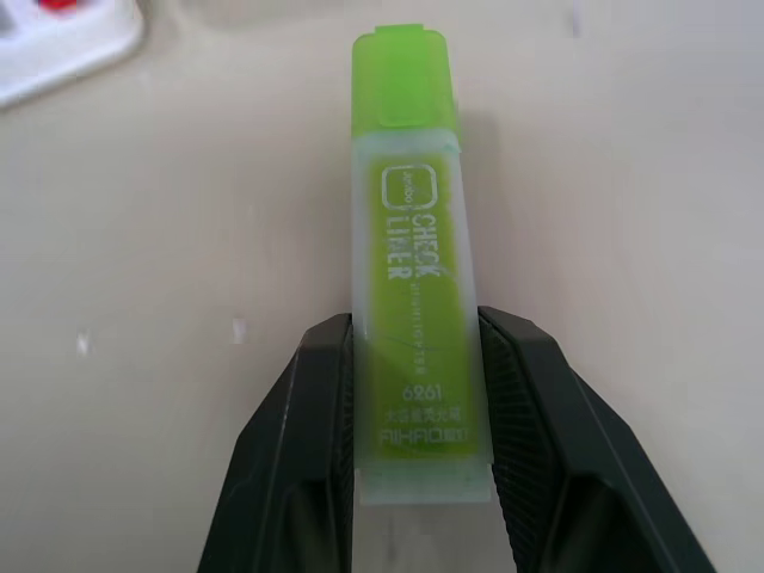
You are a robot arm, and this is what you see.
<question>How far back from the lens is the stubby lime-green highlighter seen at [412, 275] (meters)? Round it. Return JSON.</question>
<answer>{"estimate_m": 0.09}</answer>
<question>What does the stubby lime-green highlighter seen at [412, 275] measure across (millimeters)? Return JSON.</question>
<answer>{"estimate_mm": 22}</answer>
